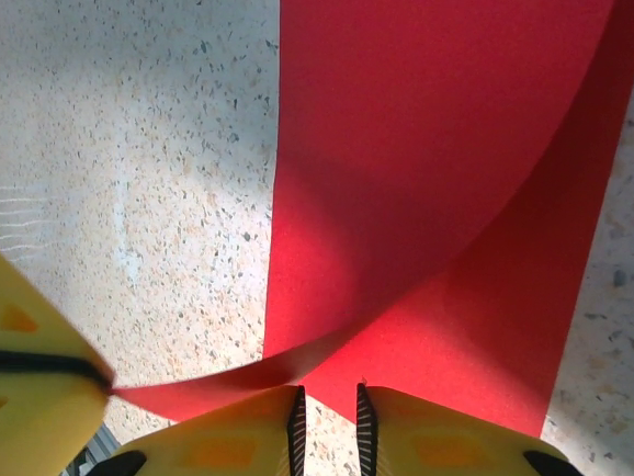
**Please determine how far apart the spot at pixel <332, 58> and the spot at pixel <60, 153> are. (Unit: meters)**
It comes to 0.254 m.

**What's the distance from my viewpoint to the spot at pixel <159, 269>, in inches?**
I'd estimate 8.5 in.

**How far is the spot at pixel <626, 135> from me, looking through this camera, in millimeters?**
It's about 77 mm away.

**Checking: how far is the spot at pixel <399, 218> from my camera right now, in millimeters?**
Around 114 mm.

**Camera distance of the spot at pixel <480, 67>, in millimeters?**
Close to 95 mm.

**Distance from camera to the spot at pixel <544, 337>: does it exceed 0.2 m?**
No.

